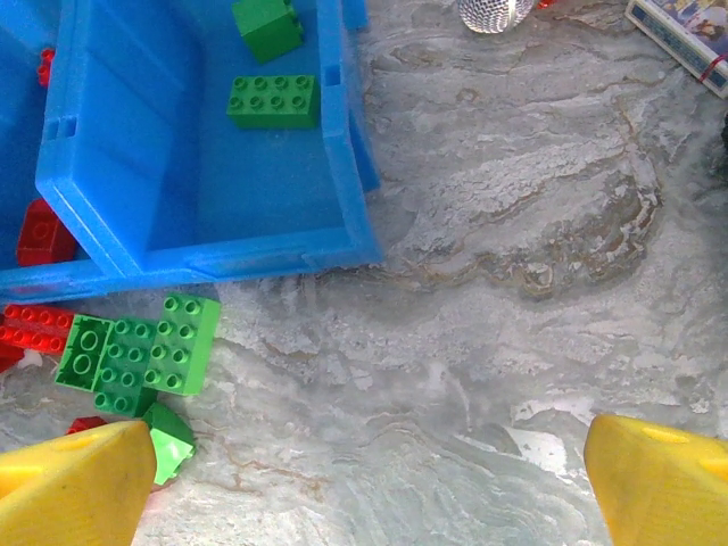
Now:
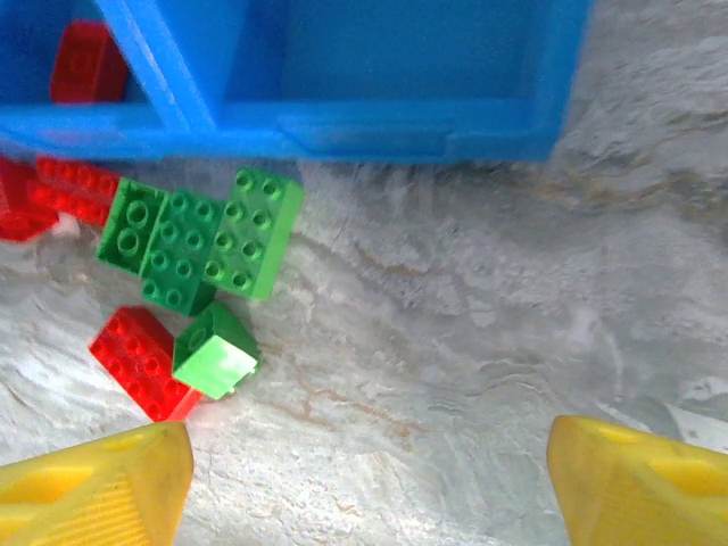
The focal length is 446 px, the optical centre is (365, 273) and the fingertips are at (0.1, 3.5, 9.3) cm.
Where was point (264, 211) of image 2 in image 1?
[187, 325]
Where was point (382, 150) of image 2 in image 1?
[267, 269]
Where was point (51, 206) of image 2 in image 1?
[17, 345]
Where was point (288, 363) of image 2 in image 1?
[219, 444]
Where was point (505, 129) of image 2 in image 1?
[338, 247]
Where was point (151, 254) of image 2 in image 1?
[101, 371]
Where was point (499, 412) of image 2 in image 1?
[386, 456]
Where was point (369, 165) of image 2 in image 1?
[266, 279]
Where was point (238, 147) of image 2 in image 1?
[164, 280]
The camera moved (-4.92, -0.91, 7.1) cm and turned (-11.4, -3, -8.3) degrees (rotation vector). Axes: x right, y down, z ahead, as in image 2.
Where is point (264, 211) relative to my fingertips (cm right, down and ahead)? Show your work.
In image 1: (187, 325)
Lens distortion: small
With the camera's turn undone = (187, 325) rotated by (11.4, 3, 8.3) degrees = (214, 212)
Parallax in x = 214 - 264 = -50 px
Pixels from centre = 214 - 365 = -151 px
Depth = (focal length · move right - pixels from centre · move ahead) / parallax = (446 · (-4.92) - (-151) · 7.1) / (-50) = (-2194.32 - (-1072.1)) / (-50) = -1122.22 / (-50) = 22.4 cm
Right of the camera = (x - centre x) · depth / focal length = (264 - 365) · 22.4 / 446 = -5.1 cm
Down from the camera = (y - centre y) · depth / focal length = (211 - 273) · 22.4 / 446 = -3.1 cm
Offset = (right, down, depth) - fingertips = (-5.1, -3.1, 22.4) - (0.1, 3.5, 9.3) = (-5.2, -6.6, 13.1) cm
Is that point where the fingertips would close? no
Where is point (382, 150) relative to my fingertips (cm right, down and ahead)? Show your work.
In image 1: (267, 269)
Lens distortion: small
With the camera's turn undone = (267, 269) rotated by (11.4, 3, 8.3) degrees = (297, 167)
Parallax in x = 297 - 382 = -85 px
Pixels from centre = 297 - 365 = -68 px
Depth = (focal length · move right - pixels from centre · move ahead) / parallax = (446 · (-4.92) - (-68) · 7.1) / (-85) = (-2194.32 - (-482.8)) / (-85) = -1711.52 / (-85) = 20.1 cm
Right of the camera = (x - centre x) · depth / focal length = (382 - 365) · 20.1 / 446 = 0.8 cm
Down from the camera = (y - centre y) · depth / focal length = (150 - 273) · 20.1 / 446 = -5.5 cm
Offset = (right, down, depth) - fingertips = (0.8, -5.5, 20.1) - (0.1, 3.5, 9.3) = (0.7, -9.0, 10.8) cm
Is that point where the fingertips would close? no
